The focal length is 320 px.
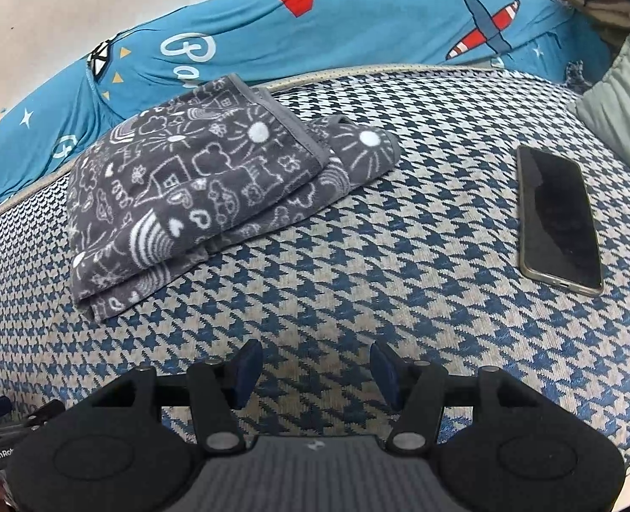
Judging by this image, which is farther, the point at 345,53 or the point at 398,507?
the point at 345,53

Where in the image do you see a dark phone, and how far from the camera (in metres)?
(558, 220), 0.203 metres

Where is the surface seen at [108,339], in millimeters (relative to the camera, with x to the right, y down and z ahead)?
(-174, 68, 219)

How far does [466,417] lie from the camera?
141 millimetres

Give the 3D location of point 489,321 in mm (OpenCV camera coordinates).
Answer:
(111, 40, 176)

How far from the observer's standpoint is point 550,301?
6.83 inches

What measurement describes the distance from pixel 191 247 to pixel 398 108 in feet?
0.916

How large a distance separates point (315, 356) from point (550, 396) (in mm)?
153

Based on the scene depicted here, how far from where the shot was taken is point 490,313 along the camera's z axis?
0.178 meters

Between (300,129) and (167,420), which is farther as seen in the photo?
(300,129)

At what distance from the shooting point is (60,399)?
0.606ft

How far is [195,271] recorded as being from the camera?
249mm

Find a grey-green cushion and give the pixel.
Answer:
[622,119]

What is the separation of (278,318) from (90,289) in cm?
14.8

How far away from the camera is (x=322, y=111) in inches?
13.78

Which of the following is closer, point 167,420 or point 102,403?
point 102,403

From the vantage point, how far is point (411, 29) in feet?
1.234

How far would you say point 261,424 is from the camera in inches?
6.46

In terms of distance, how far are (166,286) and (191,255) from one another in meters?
0.040
